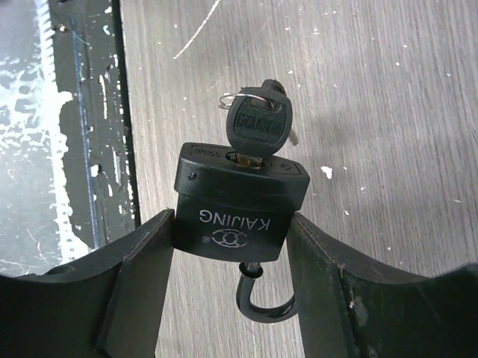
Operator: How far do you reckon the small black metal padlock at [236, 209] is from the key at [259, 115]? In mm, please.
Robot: I'd say 39 mm.
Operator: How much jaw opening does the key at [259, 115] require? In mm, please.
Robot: That'd be about 28 mm.
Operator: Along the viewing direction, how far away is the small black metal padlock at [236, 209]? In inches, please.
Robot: Approximately 4.9 in.
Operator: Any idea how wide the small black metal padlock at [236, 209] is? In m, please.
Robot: About 0.050 m across.
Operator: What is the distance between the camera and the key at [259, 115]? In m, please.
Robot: It's about 0.116 m away.
